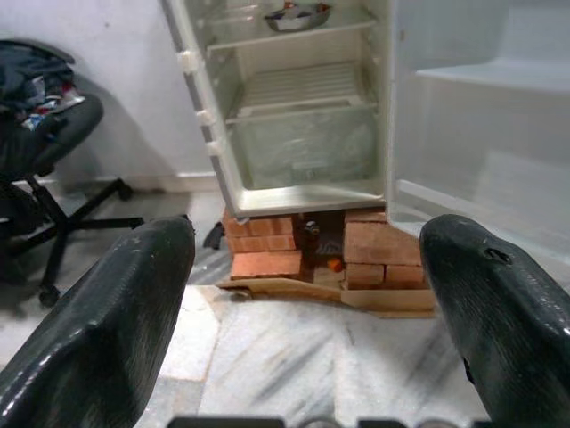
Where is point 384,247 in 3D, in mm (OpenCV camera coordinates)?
(235, 83, 880)

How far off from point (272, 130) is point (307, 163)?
133 millimetres

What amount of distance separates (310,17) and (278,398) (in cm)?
83.8

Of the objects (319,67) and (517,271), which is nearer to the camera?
(517,271)

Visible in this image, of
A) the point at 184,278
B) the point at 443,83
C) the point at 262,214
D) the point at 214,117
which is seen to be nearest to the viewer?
the point at 184,278

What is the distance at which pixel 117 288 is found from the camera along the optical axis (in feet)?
0.207

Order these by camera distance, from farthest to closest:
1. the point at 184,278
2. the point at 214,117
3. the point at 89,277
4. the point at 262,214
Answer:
the point at 262,214 → the point at 214,117 → the point at 184,278 → the point at 89,277

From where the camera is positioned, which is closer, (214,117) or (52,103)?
(214,117)

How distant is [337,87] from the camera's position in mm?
911

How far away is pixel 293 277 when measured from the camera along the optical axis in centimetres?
102.1

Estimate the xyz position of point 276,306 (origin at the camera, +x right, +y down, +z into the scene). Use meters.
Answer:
(-0.029, 0.259, 1.013)

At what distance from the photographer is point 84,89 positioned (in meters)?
1.293

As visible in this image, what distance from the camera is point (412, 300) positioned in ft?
3.048

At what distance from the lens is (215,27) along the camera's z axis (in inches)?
32.21

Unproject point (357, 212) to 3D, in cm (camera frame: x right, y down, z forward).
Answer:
(18.7, -0.1, 96.4)

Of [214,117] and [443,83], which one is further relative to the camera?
[214,117]

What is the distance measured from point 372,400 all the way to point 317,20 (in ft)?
2.725

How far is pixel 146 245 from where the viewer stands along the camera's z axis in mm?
75

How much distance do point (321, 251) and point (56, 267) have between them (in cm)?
87.2

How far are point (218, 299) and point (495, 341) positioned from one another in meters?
1.044

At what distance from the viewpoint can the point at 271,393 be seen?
0.836 meters

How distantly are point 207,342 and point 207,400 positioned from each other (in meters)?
0.149

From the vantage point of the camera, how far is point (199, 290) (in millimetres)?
1098
